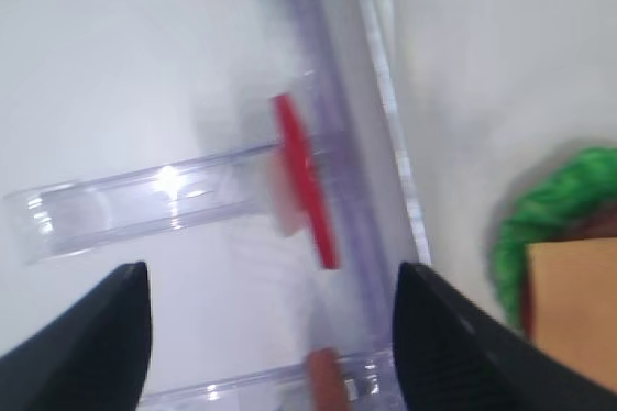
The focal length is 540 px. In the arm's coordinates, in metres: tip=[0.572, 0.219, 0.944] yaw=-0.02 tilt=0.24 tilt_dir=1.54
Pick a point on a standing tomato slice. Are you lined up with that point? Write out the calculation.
Standing tomato slice: pixel (303, 178)
Where the gripper would land: (267, 169)
Error right in the image ≈ 0.015 m
Error up in the image ≈ 0.004 m
Image right, in the arm's axes = (cos(yaw), sin(yaw)) = (cos(-0.02), sin(-0.02)) = (1.000, -0.020)
Image up, in the arm's axes = (-sin(yaw), cos(yaw)) = (0.020, 1.000)
Move = error right · image right + error up · image up = 0.015 · (1.000, -0.020) + 0.004 · (0.020, 1.000) = (0.015, 0.004) m
Target = tip + move = (0.572, 0.219) + (0.015, 0.004) = (0.587, 0.223) m
Length of the move = √(0.015² + 0.004²) = 0.016 m
Lined up (within 0.02 m)? 0.016 < 0.02, so yes
